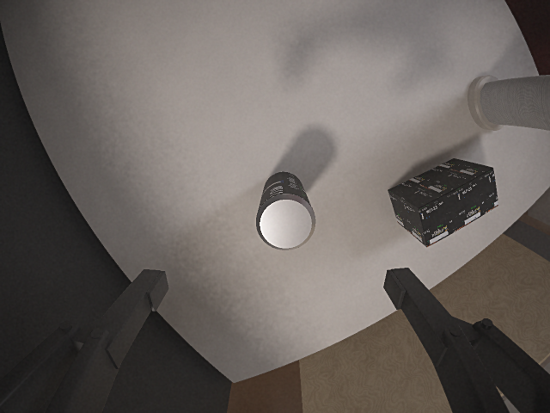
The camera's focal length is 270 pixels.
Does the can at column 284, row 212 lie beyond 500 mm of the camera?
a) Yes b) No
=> b)
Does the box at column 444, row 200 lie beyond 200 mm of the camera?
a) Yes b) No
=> a)
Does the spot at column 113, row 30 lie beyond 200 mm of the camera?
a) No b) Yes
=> b)
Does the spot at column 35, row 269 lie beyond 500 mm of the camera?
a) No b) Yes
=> a)
